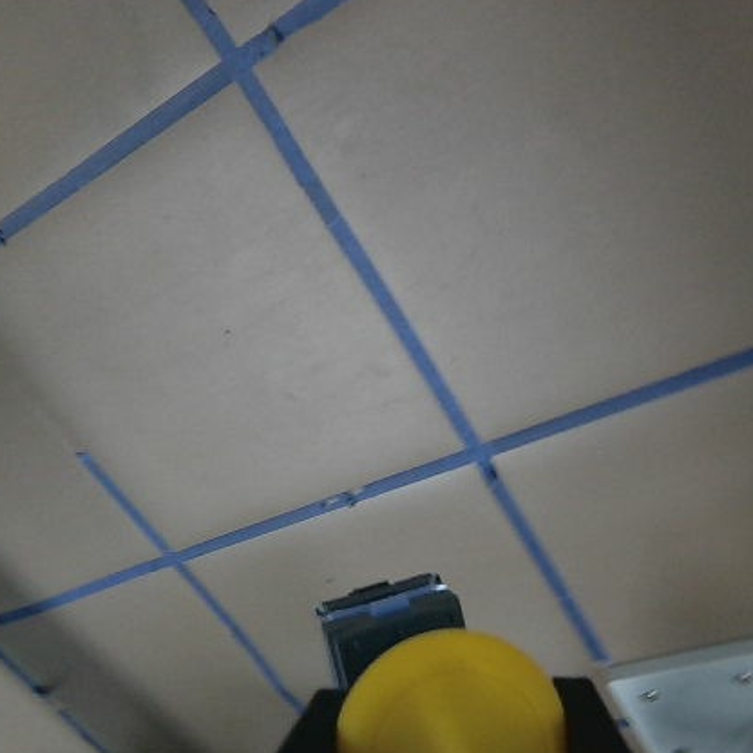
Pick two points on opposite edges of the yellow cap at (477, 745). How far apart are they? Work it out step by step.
Physical size ≈ 3.6 cm
Edges: (339, 745), (563, 745)
Size in the image = 563 - 339 = 224 px
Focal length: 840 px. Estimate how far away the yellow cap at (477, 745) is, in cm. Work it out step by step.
Depth = focal length · physical size / size in the image = 840 · 3.6 / 224 = 13.5 cm
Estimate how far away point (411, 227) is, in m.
0.42
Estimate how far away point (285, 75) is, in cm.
38.6
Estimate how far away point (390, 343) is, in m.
0.46
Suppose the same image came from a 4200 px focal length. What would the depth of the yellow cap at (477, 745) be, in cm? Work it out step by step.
Depth = focal length · physical size / size in the image = 4200 · 3.6 / 224 = 67.5 cm
